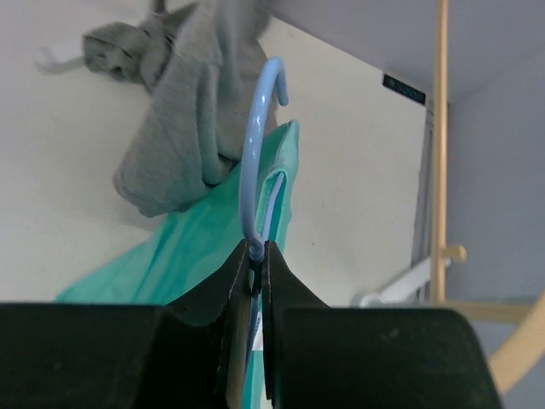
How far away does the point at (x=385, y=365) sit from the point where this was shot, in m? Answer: 0.030
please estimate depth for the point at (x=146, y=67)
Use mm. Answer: 488
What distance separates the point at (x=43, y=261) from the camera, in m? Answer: 0.422
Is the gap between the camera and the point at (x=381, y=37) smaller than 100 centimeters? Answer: yes
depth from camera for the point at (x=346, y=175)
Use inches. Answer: 23.5
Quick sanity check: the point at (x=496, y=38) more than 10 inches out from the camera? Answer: yes
